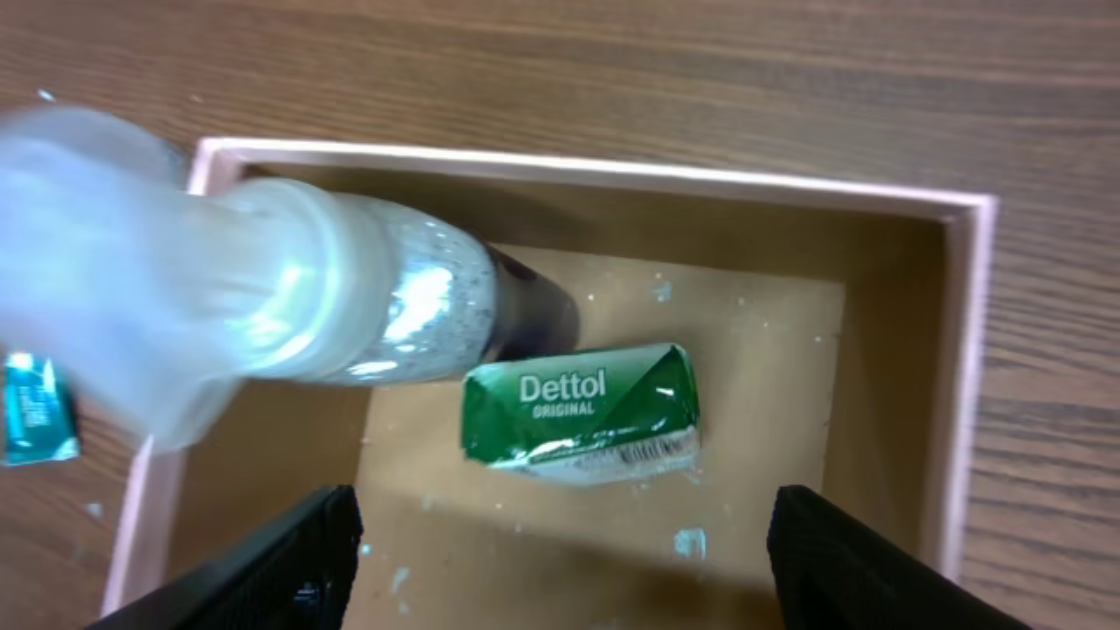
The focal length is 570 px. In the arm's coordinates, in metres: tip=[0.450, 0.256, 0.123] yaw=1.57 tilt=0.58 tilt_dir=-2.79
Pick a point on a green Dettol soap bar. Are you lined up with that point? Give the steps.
Green Dettol soap bar: at (581, 419)
Going straight down, the gripper lands at: (597, 474)
Offset right in the picture ≈ -0.003 m
Offset up in the picture ≈ 0.014 m
Picture right, in the arm's axes = (cos(yaw), sin(yaw)) = (cos(1.57), sin(1.57)) = (0.001, 1.000)
Picture up, in the arm's axes = (-sin(yaw), cos(yaw)) = (-1.000, 0.001)
Move = offset right × picture right + offset up × picture up = -0.003 × (0.001, 1.000) + 0.014 × (-1.000, 0.001) = (-0.014, -0.003) m
New position = tip + move = (0.450, 0.256) + (-0.014, -0.003) = (0.436, 0.253) m
Length of the move = √((-0.014)² + (-0.003)²) = 0.014 m
Lined up (within 0.02 m)? 0.014 < 0.02, so yes
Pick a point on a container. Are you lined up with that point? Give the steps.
Container: at (818, 392)
Going straight down, the gripper lands at: (597, 474)
Offset right in the picture ≈ 0.069 m
Offset up in the picture ≈ 0.019 m
Picture right, in the arm's axes = (cos(yaw), sin(yaw)) = (cos(1.57), sin(1.57)) = (0.001, 1.000)
Picture up, in the arm's axes = (-sin(yaw), cos(yaw)) = (-1.000, 0.001)
Move = offset right × picture right + offset up × picture up = 0.069 × (0.001, 1.000) + 0.019 × (-1.000, 0.001) = (-0.019, 0.069) m
New position = tip + move = (0.450, 0.256) + (-0.019, 0.069) = (0.431, 0.325) m
Length of the move = √((-0.019)² + 0.069²) = 0.072 m
Lined up (within 0.02 m)? 0.072 ≥ 0.02, so no
